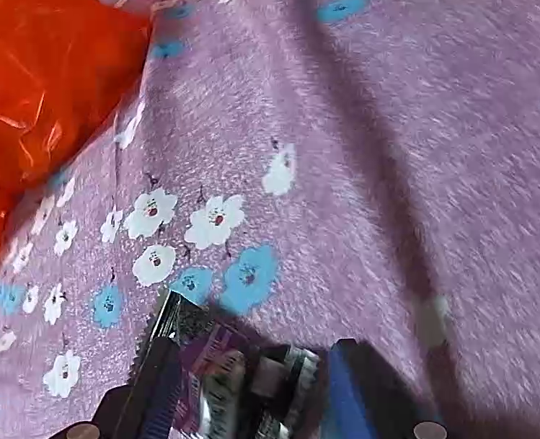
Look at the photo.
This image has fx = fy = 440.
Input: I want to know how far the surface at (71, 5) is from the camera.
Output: 223 mm
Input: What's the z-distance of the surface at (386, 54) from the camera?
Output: 171 mm
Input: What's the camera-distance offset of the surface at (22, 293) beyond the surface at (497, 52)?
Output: 85 mm
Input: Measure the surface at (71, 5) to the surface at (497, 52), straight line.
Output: 227 mm
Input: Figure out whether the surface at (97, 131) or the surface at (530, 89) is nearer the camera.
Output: the surface at (530, 89)
